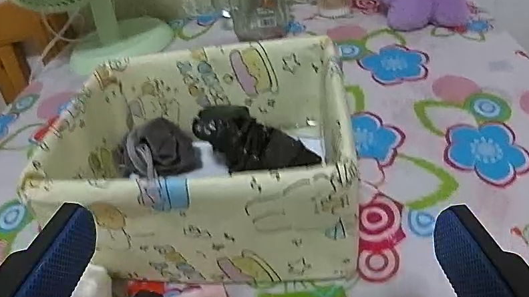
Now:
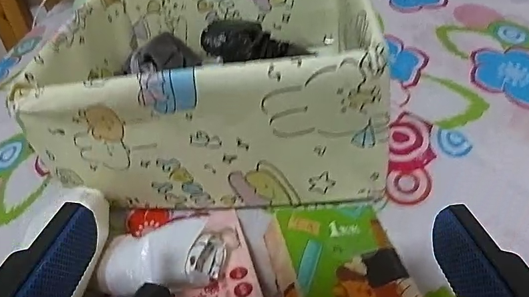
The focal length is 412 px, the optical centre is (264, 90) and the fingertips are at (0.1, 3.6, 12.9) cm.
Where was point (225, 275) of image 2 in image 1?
out of view
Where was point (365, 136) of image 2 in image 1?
[336, 231]
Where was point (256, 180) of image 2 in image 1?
[242, 264]
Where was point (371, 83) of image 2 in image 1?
[340, 193]
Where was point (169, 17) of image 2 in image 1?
[163, 99]
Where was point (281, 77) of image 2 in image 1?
[262, 189]
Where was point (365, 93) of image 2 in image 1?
[336, 200]
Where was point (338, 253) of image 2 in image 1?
out of view
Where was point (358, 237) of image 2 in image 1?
out of view
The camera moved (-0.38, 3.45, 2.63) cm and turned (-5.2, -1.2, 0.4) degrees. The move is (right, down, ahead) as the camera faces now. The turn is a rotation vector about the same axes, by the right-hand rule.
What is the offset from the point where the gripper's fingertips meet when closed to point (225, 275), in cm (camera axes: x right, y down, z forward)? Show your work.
Same point in image 1: out of view, so can't triangulate
Depth by eye: about 17.4 cm
Right of the camera: about -1.8 cm
Down from the camera: about 8.5 cm
From the fingertips = (right, down, depth) - fingertips = (-1.8, 8.5, 17.4) - (0.1, 3.6, 12.9) = (-1.9, 4.9, 4.5) cm
If I closed now, would that point be between the fingertips? no
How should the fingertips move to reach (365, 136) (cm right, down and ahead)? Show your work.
Same point in image 1: (336, 231)
Lens distortion: too large to triangulate
Depth by eye: about 18.8 cm
Right of the camera: about 4.8 cm
Down from the camera: about 2.1 cm
From the fingertips = (right, down, depth) - fingertips = (4.8, 2.1, 18.8) - (0.1, 3.6, 12.9) = (4.7, -1.5, 5.9) cm
If I closed now, would that point be between the fingertips? no
